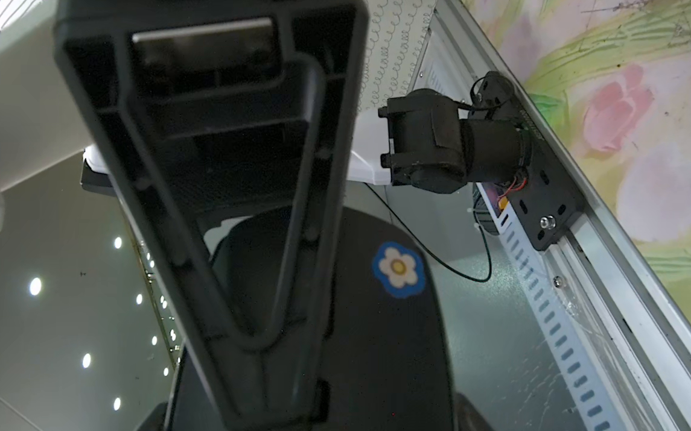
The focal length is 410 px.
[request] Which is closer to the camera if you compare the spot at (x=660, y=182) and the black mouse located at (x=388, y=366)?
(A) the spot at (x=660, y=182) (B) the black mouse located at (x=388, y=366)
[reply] B
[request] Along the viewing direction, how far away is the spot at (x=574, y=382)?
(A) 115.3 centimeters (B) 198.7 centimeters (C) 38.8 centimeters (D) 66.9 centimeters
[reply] C
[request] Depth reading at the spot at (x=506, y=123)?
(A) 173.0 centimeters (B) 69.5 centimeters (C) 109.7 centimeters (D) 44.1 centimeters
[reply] D
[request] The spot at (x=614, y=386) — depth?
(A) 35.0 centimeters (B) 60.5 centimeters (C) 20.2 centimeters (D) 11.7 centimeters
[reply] A
